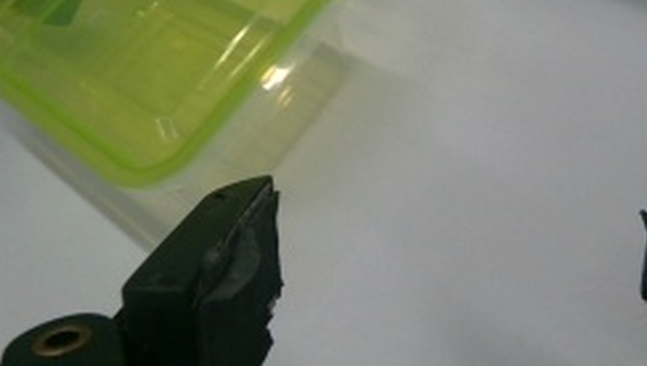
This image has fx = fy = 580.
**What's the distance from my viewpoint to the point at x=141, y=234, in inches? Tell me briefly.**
The estimated depth of the point at x=141, y=234 from the camera is 9.7in.

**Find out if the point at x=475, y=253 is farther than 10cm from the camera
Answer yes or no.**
yes

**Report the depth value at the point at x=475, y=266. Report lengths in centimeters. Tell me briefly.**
The range from the camera to the point at x=475, y=266 is 18.7cm.

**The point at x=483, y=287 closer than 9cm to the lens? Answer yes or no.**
no

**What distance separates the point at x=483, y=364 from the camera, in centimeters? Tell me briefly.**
In this image, the depth of the point at x=483, y=364 is roughly 17.2cm.

